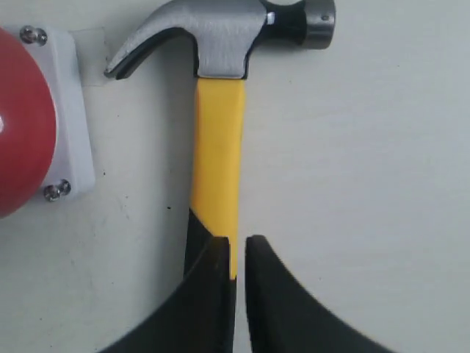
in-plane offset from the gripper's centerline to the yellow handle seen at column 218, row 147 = 0.01 m left, then 0.02 m up
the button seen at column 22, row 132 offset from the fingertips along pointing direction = 0.04 m
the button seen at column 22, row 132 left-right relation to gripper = Left
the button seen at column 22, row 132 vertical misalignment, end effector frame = 0.03 m up
